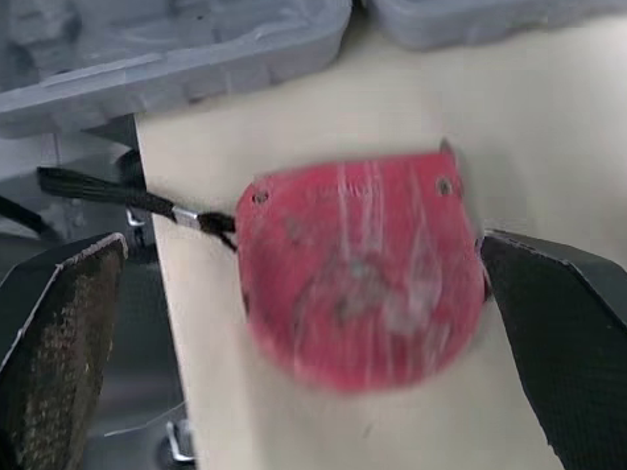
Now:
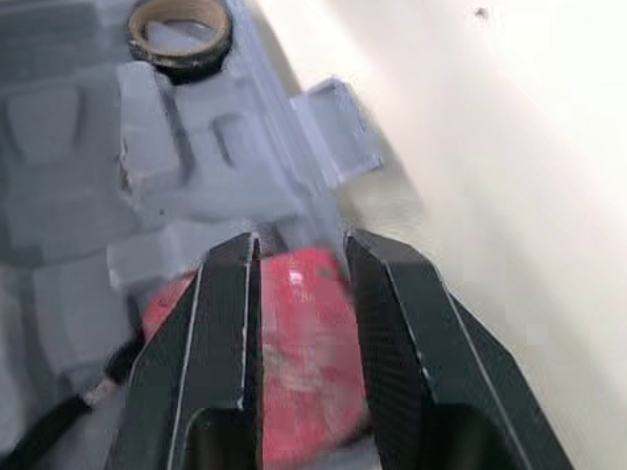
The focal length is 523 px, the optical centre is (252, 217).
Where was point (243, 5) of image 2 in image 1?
out of view
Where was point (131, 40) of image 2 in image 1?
out of view
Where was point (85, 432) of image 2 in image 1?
out of view
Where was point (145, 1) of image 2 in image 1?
out of view
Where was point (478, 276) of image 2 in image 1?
out of view
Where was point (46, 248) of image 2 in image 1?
out of view
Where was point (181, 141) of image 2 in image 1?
out of view
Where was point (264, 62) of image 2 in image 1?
out of view
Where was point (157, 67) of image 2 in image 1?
out of view
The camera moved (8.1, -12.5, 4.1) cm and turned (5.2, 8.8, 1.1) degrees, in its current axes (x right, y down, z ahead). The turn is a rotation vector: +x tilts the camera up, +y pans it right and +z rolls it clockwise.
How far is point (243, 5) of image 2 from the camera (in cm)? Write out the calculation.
Same point in image 1: out of view, so can't triangulate
Depth ≈ 21.4 cm
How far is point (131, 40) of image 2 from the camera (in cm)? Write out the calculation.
Same point in image 1: out of view, so can't triangulate
Depth ≈ 20.4 cm
